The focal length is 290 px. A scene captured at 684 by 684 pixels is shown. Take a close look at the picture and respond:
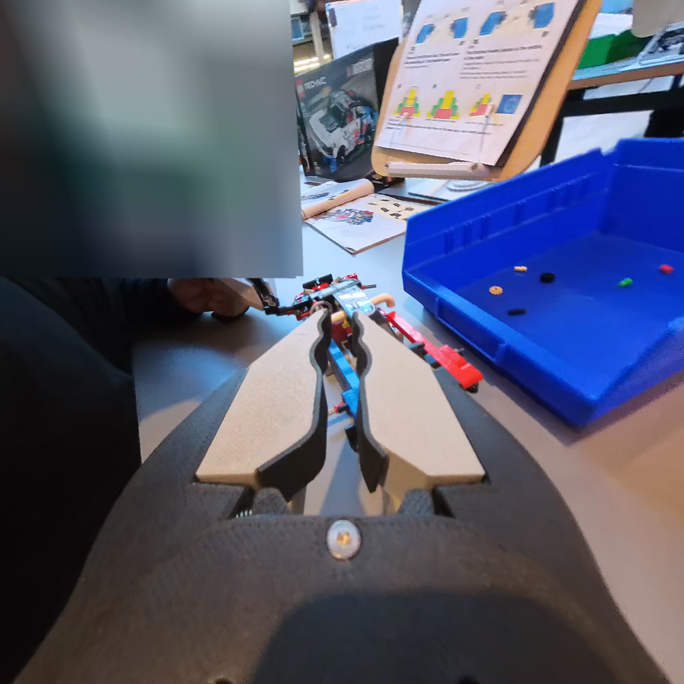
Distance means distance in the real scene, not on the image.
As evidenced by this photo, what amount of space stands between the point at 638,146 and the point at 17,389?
58.7 centimetres

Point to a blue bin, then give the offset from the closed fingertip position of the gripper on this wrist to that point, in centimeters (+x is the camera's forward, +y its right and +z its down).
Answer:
(518,362), offset (4.8, 12.4, 2.9)

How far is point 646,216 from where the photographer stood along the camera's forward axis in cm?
32.3

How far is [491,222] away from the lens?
12.31 inches

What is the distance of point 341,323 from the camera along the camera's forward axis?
10.13 inches

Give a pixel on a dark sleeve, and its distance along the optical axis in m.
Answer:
(55, 370), 0.196 m

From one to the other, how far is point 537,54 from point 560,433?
509 mm

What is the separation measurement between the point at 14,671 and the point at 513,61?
2.618 ft

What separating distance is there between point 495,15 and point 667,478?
62.2 cm

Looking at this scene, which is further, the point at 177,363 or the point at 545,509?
the point at 177,363

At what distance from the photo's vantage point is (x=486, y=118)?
44.4 cm

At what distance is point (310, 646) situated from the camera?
39 mm

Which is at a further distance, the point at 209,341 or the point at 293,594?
the point at 209,341

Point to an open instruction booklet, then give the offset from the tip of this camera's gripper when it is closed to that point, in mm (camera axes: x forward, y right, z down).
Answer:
[359,222], offset (424, 35, -227)

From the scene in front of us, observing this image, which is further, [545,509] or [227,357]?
[227,357]

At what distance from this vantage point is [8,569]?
0.501 feet

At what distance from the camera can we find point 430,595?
1.71 inches

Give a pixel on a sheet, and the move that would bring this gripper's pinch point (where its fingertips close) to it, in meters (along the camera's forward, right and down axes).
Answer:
(462, 85), offset (0.314, 0.197, -0.404)

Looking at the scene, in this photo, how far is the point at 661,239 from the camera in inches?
12.53

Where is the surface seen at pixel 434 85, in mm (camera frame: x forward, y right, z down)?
(504, 162, -450)

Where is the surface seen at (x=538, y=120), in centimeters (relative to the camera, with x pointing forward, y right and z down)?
(40.0, 27.3, -30.8)
